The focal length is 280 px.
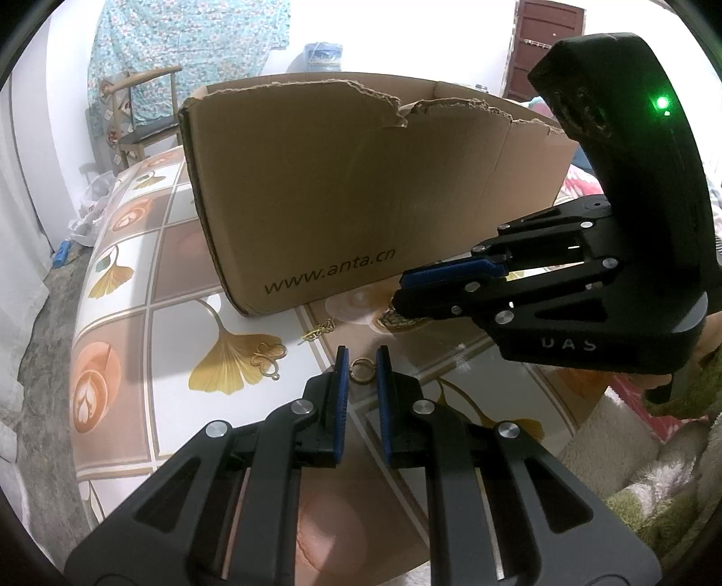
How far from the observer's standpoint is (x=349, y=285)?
161mm

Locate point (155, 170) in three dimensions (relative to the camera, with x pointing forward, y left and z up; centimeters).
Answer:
(29.7, 30.6, 17.4)

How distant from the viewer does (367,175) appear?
0.11 meters

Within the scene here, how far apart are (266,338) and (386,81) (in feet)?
1.05

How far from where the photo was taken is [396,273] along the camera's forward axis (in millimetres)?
176

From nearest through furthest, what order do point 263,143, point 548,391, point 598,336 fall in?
point 598,336
point 263,143
point 548,391

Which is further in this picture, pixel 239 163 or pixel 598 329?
pixel 239 163

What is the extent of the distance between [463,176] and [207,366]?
0.17 meters

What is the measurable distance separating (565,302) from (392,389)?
69 mm

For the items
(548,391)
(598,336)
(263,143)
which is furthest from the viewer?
(548,391)

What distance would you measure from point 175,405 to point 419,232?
160mm

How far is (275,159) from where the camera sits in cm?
8.9

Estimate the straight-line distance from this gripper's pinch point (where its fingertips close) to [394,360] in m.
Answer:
0.02

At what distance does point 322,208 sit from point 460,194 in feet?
0.28

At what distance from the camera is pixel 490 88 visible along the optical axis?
2151 millimetres

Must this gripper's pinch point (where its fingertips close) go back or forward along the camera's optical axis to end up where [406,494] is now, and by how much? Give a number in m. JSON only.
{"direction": "back", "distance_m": 0.043}

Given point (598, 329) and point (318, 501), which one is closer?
point (598, 329)

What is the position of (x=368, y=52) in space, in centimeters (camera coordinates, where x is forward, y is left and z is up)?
(147.8, -4.2, 171.0)

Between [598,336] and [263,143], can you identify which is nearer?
[598,336]

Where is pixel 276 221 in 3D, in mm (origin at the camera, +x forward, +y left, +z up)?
(108, 35, 28)

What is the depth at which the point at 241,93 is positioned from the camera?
0.07 metres

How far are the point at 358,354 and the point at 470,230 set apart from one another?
0.12 meters

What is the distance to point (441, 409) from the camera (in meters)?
0.08

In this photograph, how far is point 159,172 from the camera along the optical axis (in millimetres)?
289

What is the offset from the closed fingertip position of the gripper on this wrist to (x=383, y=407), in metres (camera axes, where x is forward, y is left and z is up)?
(-0.046, -0.007, -0.004)

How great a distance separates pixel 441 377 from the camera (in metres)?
0.13

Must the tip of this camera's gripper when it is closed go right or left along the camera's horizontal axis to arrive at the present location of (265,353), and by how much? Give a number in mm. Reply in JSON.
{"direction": "left", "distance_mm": 48}
